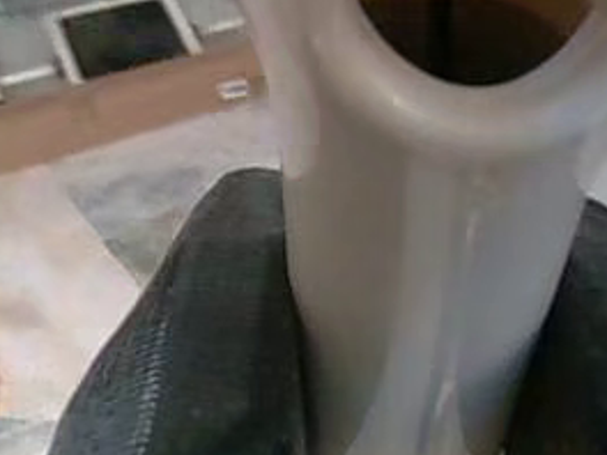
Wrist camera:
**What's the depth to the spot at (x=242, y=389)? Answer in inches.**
2.6

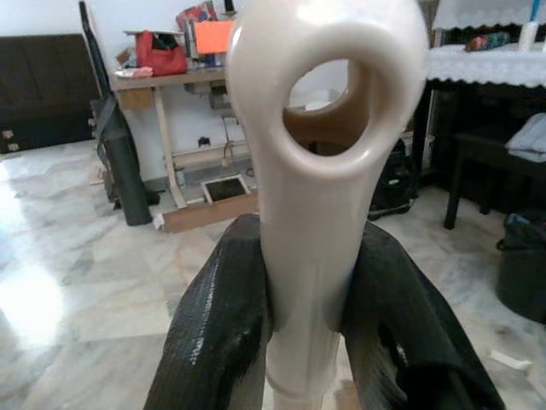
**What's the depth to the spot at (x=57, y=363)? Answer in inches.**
40.5

